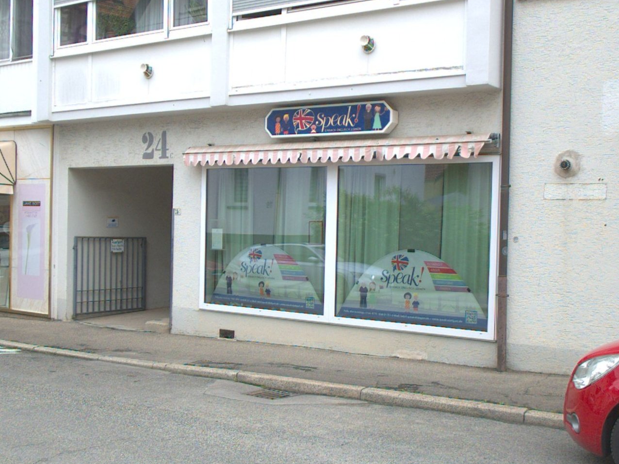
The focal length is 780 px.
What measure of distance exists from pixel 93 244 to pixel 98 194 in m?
0.89

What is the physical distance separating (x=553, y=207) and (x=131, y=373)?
18.1 ft

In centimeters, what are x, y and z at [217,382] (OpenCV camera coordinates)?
(-111, 173, 939)

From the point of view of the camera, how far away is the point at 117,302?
14.9 meters

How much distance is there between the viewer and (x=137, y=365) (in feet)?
33.8

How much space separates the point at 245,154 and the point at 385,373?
3780 millimetres

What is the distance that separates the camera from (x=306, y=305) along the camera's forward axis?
11.2 meters

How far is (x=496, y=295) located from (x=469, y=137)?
1.88 m

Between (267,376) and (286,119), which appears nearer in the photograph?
(267,376)

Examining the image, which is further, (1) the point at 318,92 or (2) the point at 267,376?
(1) the point at 318,92

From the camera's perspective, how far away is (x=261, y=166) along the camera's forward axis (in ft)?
37.7

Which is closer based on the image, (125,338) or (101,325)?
(125,338)

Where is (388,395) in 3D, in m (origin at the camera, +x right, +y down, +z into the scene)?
(0.84, 1.65, 8.28)

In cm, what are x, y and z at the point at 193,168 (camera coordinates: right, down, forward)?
(-178, -94, 1206)

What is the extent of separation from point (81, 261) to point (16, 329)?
5.33ft

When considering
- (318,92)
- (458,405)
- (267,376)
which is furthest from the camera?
(318,92)

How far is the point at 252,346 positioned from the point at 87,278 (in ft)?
14.3

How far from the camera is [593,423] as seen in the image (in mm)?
5481

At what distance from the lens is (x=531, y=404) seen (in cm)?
788

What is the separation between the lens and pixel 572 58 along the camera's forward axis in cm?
913

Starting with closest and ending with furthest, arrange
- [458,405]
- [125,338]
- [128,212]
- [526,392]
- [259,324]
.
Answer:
[458,405] < [526,392] < [259,324] < [125,338] < [128,212]

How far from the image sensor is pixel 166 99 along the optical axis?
12065mm

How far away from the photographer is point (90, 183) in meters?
14.4
